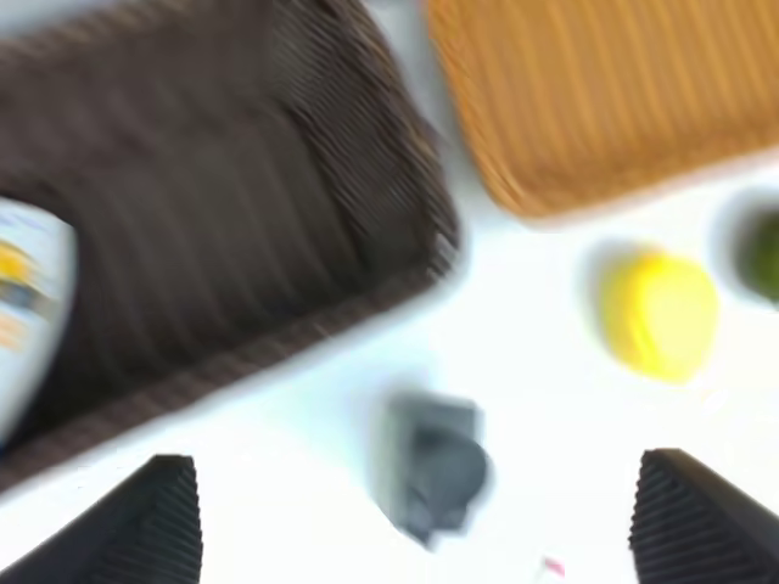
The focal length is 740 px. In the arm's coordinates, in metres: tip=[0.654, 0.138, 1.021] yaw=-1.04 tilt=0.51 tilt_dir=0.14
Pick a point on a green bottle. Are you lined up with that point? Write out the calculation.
Green bottle: pixel (432, 467)
Where the gripper would land: (289, 385)
Error right in the image ≈ 0.054 m
Error up in the image ≈ -0.031 m
Image right, in the arm's axes = (cos(yaw), sin(yaw)) = (cos(-1.04), sin(-1.04)) = (0.506, -0.862)
Image up, in the arm's axes = (-sin(yaw), cos(yaw)) = (0.862, 0.506)
Move = error right × image right + error up × image up = 0.054 × (0.506, -0.862) + (-0.031) × (0.862, 0.506) = (0.001, -0.062) m
Target = tip + move = (0.654, 0.138) + (0.001, -0.062) = (0.655, 0.076) m
Distance to move = √(0.001² + (-0.062)²) = 0.062 m
Lined up (within 0.02 m)? 0.062 ≥ 0.02, so no
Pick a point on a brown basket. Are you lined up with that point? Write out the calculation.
Brown basket: pixel (402, 135)
Where the gripper would land: (289, 385)
Error right in the image ≈ 0.050 m
Error up in the image ≈ 0.125 m
Image right, in the arm's axes = (cos(yaw), sin(yaw)) = (cos(-1.04), sin(-1.04)) = (0.506, -0.862)
Image up, in the arm's axes = (-sin(yaw), cos(yaw)) = (0.862, 0.506)
Move = error right × image right + error up × image up = 0.050 × (0.506, -0.862) + 0.125 × (0.862, 0.506) = (0.133, 0.020) m
Target = tip + move = (0.654, 0.138) + (0.133, 0.020) = (0.787, 0.158) m
Distance to move = √(0.133² + 0.020²) = 0.134 m
Lined up (within 0.02 m)? 0.134 ≥ 0.02, so no
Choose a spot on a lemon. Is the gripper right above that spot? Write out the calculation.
Lemon: pixel (657, 310)
Where the gripper would land: (289, 385)
Error right in the image ≈ 0.202 m
Error up in the image ≈ 0.039 m
Image right, in the arm's axes = (cos(yaw), sin(yaw)) = (cos(-1.04), sin(-1.04)) = (0.506, -0.862)
Image up, in the arm's axes = (-sin(yaw), cos(yaw)) = (0.862, 0.506)
Move = error right × image right + error up × image up = 0.202 × (0.506, -0.862) + 0.039 × (0.862, 0.506) = (0.136, -0.154) m
Target = tip + move = (0.654, 0.138) + (0.136, -0.154) = (0.790, -0.016) m
Distance to move = √(0.136² + (-0.154)²) = 0.205 m
Lined up (within 0.02 m)? 0.205 ≥ 0.02, so no
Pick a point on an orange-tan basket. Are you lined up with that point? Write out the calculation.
Orange-tan basket: pixel (609, 99)
Where the gripper would land: (289, 385)
Error right in the image ≈ 0.201 m
Error up in the image ≈ 0.175 m
Image right, in the arm's axes = (cos(yaw), sin(yaw)) = (cos(-1.04), sin(-1.04)) = (0.506, -0.862)
Image up, in the arm's axes = (-sin(yaw), cos(yaw)) = (0.862, 0.506)
Move = error right × image right + error up × image up = 0.201 × (0.506, -0.862) + 0.175 × (0.862, 0.506) = (0.253, -0.085) m
Target = tip + move = (0.654, 0.138) + (0.253, -0.085) = (0.907, 0.053) m
Distance to move = √(0.253² + (-0.085)²) = 0.267 m
Lined up (within 0.02 m)? 0.267 ≥ 0.02, so no
